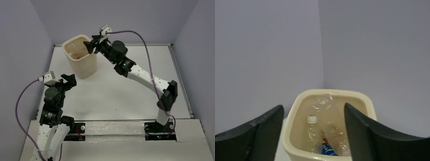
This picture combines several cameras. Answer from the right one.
Query: How far left or right should I steer the arm to line up with the bin at pixel (292, 113) (cm)?
Result: 6.0cm left
Query: Tell me the along-axis distance from the gripper's tips to the plastic bottles at pixel (311, 134). Give it in cm.
Result: 9.4cm
Query: The distance from the gripper fingertips to the blue label at pixel (327, 148) is what (cm)?
Result: 32.7cm
Query: From the tips of the fingers, how far forward along the approach axis is the bin at pixel (292, 113) (cm)?
Result: 10.5cm
Query: Identify whether the plastic bottles at pixel (311, 134) is left or right of the gripper in the image.
Result: Left
